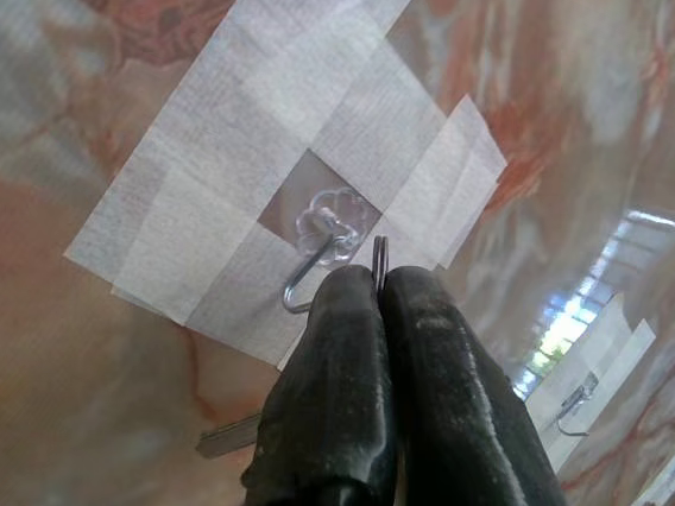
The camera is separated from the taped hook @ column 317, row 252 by 13 cm.
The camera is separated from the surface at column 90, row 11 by 9 cm.
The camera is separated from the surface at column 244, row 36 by 10 cm.
